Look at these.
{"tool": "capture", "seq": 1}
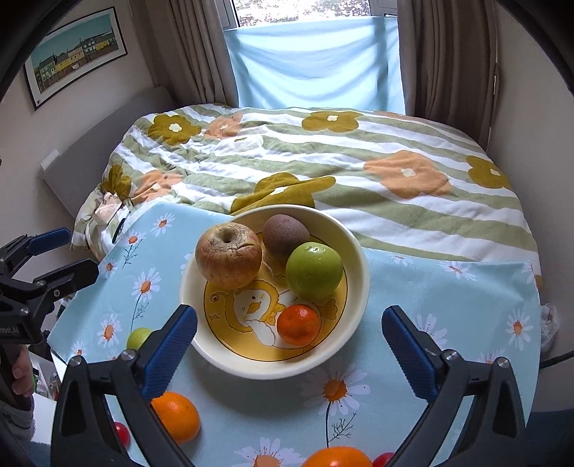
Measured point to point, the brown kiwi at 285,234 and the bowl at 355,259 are 3.1 inches apart.
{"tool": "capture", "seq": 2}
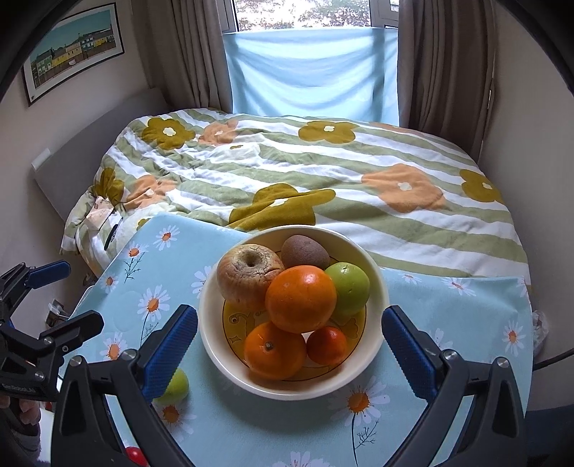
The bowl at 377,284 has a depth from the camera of 8.5 inches.
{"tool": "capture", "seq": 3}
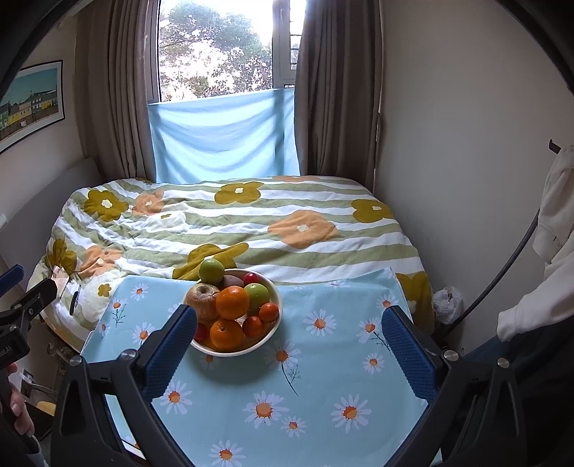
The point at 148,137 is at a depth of 48.5 inches.
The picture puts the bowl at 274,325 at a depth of 14.1 inches.
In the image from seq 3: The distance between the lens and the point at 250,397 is 11.2 inches.
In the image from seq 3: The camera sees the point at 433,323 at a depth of 26.0 inches.
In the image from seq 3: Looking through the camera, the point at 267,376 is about 12.4 inches away.
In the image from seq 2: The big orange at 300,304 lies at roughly 6.3 inches from the camera.
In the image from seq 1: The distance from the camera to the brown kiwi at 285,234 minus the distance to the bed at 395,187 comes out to -12.2 inches.
